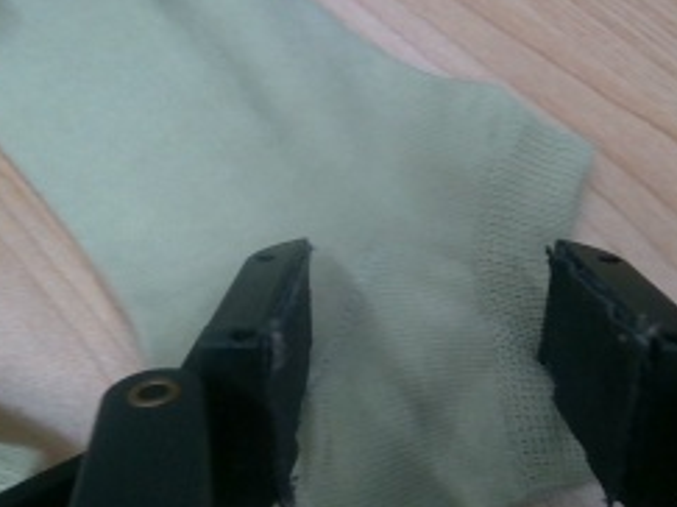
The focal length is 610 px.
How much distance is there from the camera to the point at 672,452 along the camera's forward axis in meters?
0.069

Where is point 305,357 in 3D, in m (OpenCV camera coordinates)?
(-0.005, 0.015, 0.090)

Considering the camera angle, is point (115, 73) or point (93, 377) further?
point (115, 73)

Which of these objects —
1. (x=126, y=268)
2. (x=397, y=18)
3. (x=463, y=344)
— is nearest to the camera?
(x=463, y=344)

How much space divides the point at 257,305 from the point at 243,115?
2.53 inches

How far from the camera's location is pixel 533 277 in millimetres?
98

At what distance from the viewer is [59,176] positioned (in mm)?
126

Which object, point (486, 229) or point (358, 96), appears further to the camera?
point (358, 96)

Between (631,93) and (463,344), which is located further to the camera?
(631,93)

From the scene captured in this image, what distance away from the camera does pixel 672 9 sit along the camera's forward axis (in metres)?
0.139

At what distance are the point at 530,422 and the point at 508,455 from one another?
14 millimetres

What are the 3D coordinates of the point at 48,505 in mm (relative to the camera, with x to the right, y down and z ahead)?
(-30, 26, 63)

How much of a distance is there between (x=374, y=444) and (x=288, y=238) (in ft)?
0.132

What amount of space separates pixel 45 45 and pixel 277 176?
0.061 m

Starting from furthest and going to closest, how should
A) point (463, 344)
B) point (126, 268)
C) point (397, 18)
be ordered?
point (397, 18) → point (126, 268) → point (463, 344)

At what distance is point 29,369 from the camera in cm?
11.2

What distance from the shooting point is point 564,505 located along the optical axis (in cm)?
10.1

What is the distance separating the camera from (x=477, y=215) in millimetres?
102

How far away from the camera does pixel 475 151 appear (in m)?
0.124

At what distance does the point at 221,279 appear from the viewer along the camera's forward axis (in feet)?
0.369

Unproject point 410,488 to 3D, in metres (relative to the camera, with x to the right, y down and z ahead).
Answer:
(0.012, 0.040, 0.102)

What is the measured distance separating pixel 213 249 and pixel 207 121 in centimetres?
2.9

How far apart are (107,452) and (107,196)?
7.6 cm
